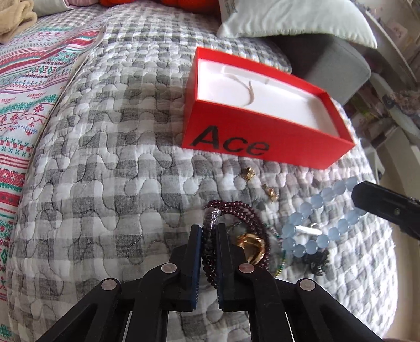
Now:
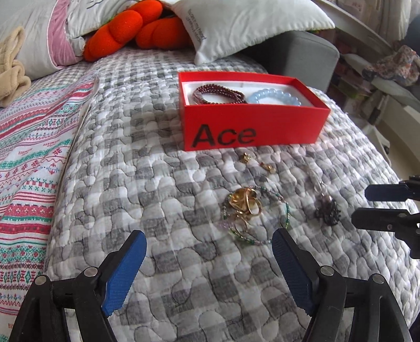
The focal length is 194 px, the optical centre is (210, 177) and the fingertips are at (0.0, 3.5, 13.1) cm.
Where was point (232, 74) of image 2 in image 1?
[258, 66]
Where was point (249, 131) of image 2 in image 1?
[262, 144]
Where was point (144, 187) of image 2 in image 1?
[123, 189]
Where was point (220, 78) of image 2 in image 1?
[243, 66]
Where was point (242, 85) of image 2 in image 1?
[267, 83]
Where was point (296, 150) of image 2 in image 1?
[304, 175]
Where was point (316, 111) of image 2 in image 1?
[340, 142]
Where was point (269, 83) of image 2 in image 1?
[296, 88]
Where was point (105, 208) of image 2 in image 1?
[75, 208]
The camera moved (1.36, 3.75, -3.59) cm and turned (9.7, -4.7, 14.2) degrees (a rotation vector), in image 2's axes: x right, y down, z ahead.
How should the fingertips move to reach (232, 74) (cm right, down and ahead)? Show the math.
In image 1: (258, 66)
Lens distortion: too large to triangulate
Estimated depth: about 24.0 cm
Right of the camera: about 3.1 cm
Down from the camera: about -14.1 cm
Offset = (right, down, depth) - fingertips = (3.1, -14.1, 24.0) - (0.0, 3.5, 13.1) = (3.1, -17.6, 10.9) cm
Between the fingers? no
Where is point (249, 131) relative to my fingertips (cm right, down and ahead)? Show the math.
In image 1: (262, 144)
Lens distortion: small
With the camera's turn undone = (262, 144) rotated by (-9.7, 4.7, -14.2) degrees = (272, 163)
Disparity in y = 163 - 131 = 32 px
Pixels from centre = 163 - 177 = -14 px
Depth = (focal length * move down - pixels from centre * move ahead) / disparity = (194 * 3.75 - (-14) * (-3.59)) / 32 = (727.5 - 50.26) / 32 = 677.24 / 32 = 21.2 cm
Right of the camera: about 4.4 cm
Down from the camera: about -5.1 cm
Offset = (right, down, depth) - fingertips = (4.4, -5.1, 21.2) - (0.0, 3.5, 13.1) = (4.4, -8.6, 8.1) cm
Between the fingers? no
